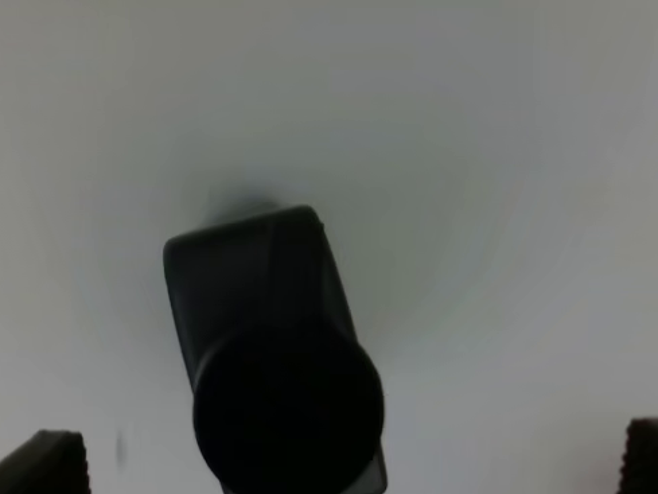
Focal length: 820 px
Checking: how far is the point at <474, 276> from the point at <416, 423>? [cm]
Just about 5.1 cm.

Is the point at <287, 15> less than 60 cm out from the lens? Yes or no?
Yes

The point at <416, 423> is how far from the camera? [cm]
Somewhere near 26.7 cm.

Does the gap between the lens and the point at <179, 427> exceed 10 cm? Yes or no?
Yes

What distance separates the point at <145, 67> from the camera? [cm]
That's 25.7 cm.

